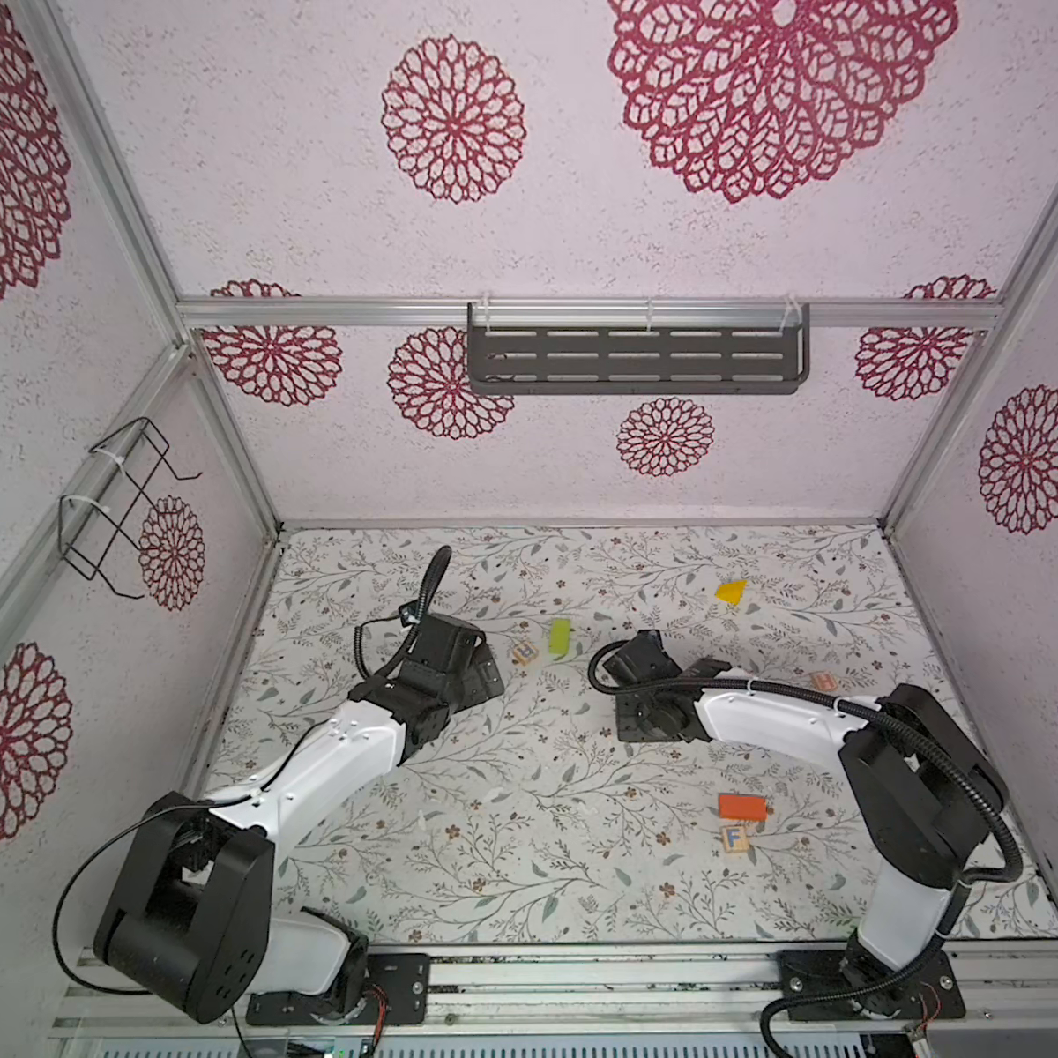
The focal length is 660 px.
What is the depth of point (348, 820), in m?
0.885
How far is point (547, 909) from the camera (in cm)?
81.6
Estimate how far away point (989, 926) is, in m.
0.803
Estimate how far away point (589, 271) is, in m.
0.921
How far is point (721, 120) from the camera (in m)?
0.786
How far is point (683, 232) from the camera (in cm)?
88.4
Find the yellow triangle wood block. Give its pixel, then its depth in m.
(734, 592), 1.121 m
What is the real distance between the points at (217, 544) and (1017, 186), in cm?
127.4
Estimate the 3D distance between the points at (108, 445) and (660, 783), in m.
0.837
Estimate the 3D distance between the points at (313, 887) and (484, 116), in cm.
96.7
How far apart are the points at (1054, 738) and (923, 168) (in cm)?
76.3
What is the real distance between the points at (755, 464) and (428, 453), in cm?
59.0
